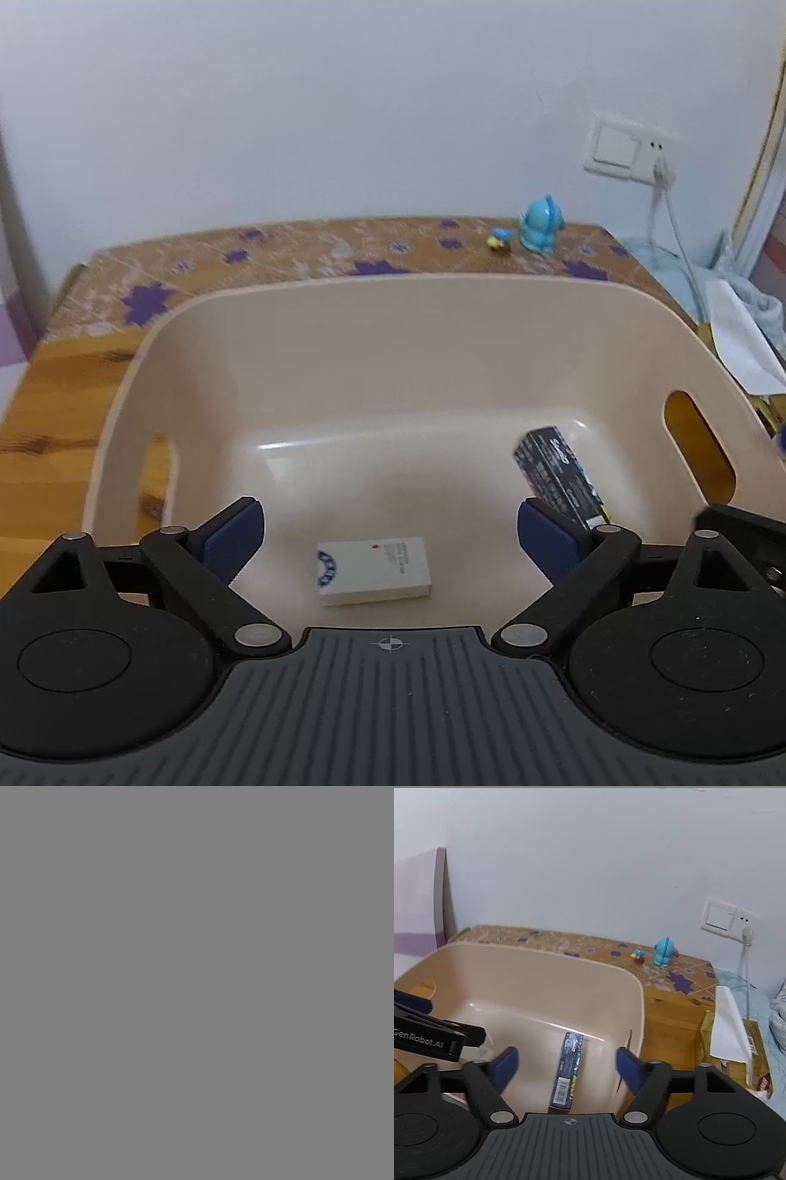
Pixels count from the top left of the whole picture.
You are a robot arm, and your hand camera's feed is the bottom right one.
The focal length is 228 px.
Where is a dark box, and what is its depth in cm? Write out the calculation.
Position in the image: (567, 1070)
Edge pixels: (556, 1071), (577, 1076)
Apparent size = √((577 − 556)² + (1076 − 1071)²) = 22 px
True size ≈ 2.5 cm
Distance = focal length × true size ÷ apparent size = 228 × 2.5 ÷ 22 = 25.9 cm
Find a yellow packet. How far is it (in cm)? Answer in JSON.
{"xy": [758, 1048], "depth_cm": 22.4}
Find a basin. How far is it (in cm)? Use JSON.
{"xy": [542, 978], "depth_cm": 31.0}
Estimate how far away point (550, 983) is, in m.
0.310
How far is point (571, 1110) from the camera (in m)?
0.239
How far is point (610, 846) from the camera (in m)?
0.457
